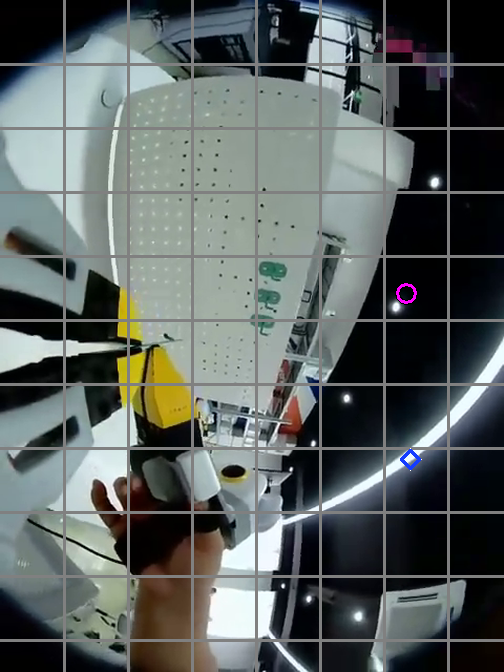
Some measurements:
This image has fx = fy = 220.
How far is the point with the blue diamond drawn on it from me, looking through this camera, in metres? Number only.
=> 1.33
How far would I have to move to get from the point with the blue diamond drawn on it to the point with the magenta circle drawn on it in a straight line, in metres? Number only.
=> 1.97
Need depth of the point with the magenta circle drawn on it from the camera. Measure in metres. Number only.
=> 2.23
